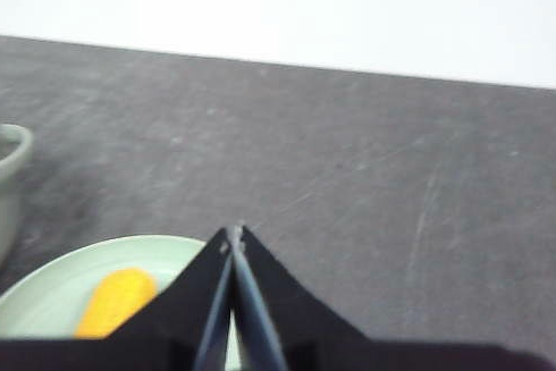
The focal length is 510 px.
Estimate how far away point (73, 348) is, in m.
0.056
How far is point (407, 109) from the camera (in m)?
0.666
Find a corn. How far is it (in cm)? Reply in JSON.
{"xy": [125, 291], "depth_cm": 33.5}
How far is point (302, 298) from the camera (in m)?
0.092
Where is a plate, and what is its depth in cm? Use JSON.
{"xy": [44, 306], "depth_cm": 36.1}
